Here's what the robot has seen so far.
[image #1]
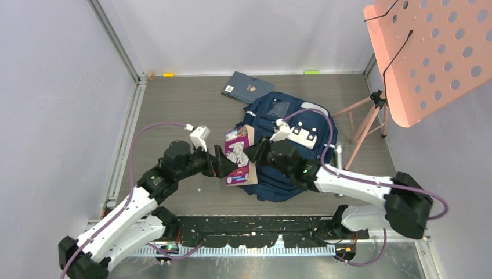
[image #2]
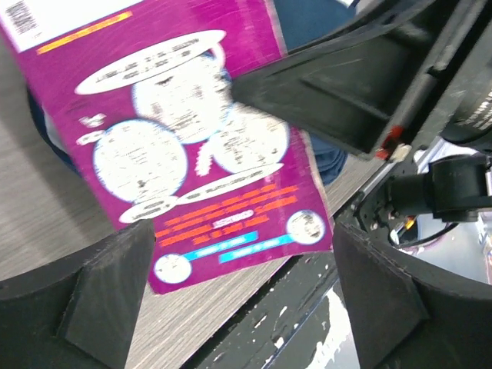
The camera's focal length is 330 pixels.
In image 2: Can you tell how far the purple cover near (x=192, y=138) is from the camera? 183 mm
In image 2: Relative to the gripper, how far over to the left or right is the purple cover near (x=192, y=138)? left: 27 mm
